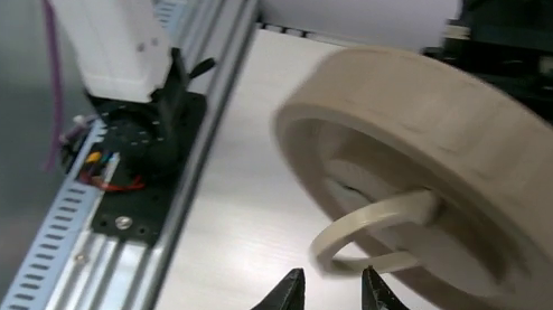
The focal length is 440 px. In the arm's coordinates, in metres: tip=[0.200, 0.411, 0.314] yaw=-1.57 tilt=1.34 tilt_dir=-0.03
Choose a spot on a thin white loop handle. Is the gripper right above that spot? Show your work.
Thin white loop handle: pixel (416, 206)
Going straight down, the gripper lands at: (330, 280)
Offset right in the picture: about 0.017 m
Offset up in the picture: about 0.006 m
Picture right, in the arm's axes = (cos(yaw), sin(yaw)) = (cos(-1.57), sin(-1.57)) = (0.001, -1.000)
Picture up, in the arm's axes = (-sin(yaw), cos(yaw)) = (1.000, 0.001)
Move = offset right * picture right + offset up * picture up = 0.017 * (0.001, -1.000) + 0.006 * (1.000, 0.001) = (0.006, -0.017) m
Target = tip + move = (0.200, 0.411) + (0.006, -0.017) = (0.206, 0.394) m
Distance to move = sqrt(0.006^2 + (-0.017)^2) = 0.018 m
Lined up (within 0.02 m)? 0.018 < 0.02, so yes
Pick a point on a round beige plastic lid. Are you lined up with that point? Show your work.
Round beige plastic lid: pixel (439, 216)
Going straight down, the gripper lands at: (330, 280)
Offset right in the picture: about 0.025 m
Offset up in the picture: about 0.006 m
Picture right, in the arm's axes = (cos(yaw), sin(yaw)) = (cos(-1.57), sin(-1.57)) = (0.001, -1.000)
Picture up, in the arm's axes = (-sin(yaw), cos(yaw)) = (1.000, 0.001)
Move = offset right * picture right + offset up * picture up = 0.025 * (0.001, -1.000) + 0.006 * (1.000, 0.001) = (0.006, -0.025) m
Target = tip + move = (0.200, 0.411) + (0.006, -0.025) = (0.206, 0.386) m
Distance to move = sqrt(0.006^2 + (-0.025)^2) = 0.026 m
Lined up (within 0.02 m)? 0.026 >= 0.02, so no
